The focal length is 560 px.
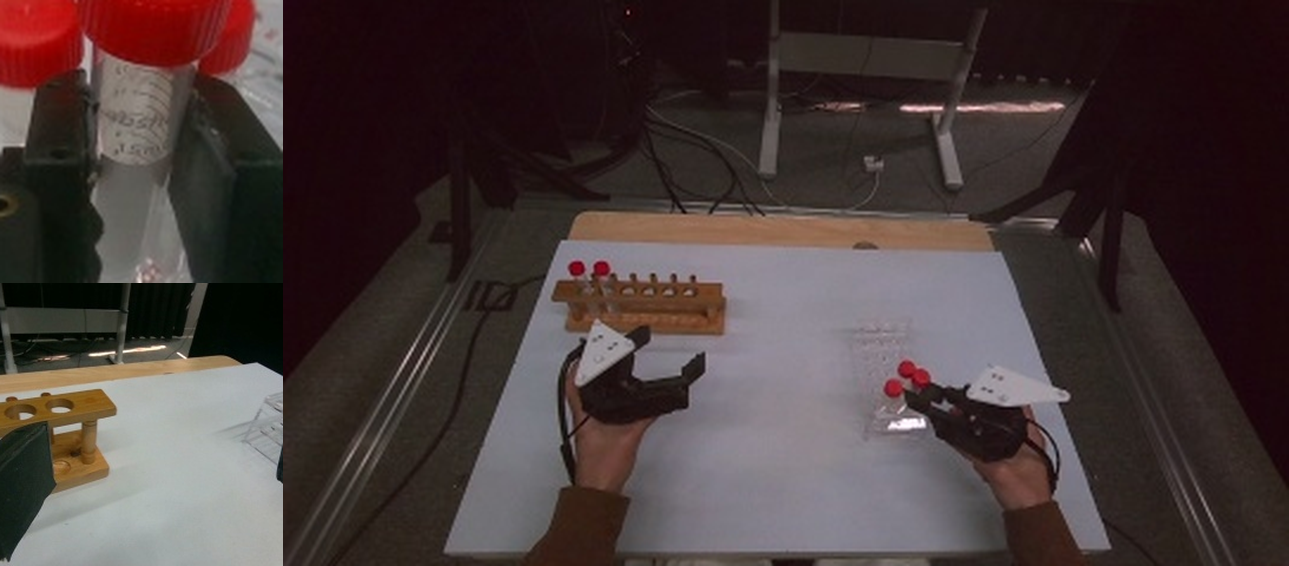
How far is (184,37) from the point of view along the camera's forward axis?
60 millimetres

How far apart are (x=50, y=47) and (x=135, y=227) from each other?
34 millimetres

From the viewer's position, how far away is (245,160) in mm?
73

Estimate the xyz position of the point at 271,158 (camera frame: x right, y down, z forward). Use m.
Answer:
(0.016, 0.002, 0.074)

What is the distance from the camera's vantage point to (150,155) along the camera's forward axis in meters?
0.084

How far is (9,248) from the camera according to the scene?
0.063m

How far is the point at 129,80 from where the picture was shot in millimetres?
68

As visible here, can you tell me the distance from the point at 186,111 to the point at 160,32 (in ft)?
0.092

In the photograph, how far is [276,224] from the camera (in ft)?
0.252

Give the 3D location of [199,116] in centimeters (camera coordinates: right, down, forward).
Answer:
(0.8, -0.4, 8.4)

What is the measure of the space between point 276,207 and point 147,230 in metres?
0.029

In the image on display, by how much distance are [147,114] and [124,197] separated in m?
0.022

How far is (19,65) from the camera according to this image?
0.096 m

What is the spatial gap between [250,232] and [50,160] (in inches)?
1.11

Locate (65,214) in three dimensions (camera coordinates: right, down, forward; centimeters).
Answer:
(-1.0, 1.0, 7.5)

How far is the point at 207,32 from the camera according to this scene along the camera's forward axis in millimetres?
62

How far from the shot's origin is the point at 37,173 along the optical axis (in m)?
0.072
